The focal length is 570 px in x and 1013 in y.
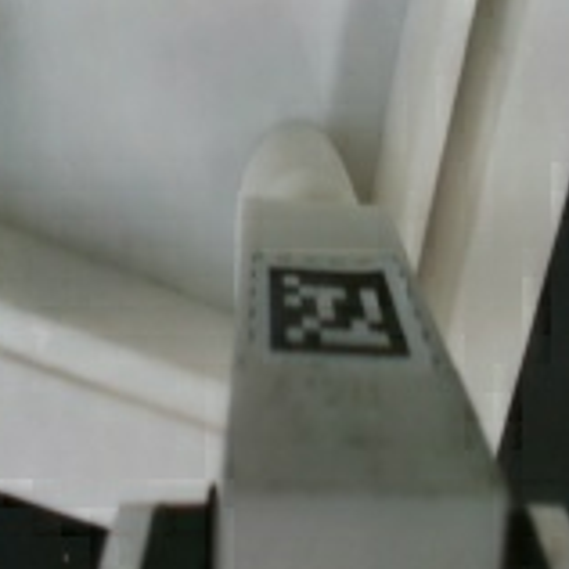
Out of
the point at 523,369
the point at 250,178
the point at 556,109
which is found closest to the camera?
the point at 556,109

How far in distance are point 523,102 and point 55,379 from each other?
4.43 inches

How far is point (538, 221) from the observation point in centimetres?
13.1

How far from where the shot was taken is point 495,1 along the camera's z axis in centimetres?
12.4

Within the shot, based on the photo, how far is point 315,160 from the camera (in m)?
0.14

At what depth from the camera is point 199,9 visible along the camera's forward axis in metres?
0.14

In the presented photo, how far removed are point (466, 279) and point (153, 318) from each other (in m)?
0.08

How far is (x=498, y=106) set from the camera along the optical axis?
12.5cm

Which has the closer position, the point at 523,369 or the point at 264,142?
the point at 264,142

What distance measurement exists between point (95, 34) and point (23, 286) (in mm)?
38

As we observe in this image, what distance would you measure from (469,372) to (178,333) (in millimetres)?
73

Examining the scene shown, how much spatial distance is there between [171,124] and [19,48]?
0.04 metres

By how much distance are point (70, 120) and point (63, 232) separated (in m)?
0.02

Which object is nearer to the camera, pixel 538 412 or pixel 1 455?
pixel 1 455

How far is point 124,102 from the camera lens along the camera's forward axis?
146 mm

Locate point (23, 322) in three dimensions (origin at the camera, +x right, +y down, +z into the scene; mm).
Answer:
(-59, 5, 131)

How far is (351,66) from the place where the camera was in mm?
147

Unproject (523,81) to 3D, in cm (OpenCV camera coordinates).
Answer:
(5.3, -2.5, 12.4)

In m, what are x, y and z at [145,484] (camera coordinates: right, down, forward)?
(-0.034, 0.028, 0.143)

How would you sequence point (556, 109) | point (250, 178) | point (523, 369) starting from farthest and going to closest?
1. point (523, 369)
2. point (250, 178)
3. point (556, 109)

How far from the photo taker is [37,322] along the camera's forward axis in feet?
0.43

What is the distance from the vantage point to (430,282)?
13.6 cm
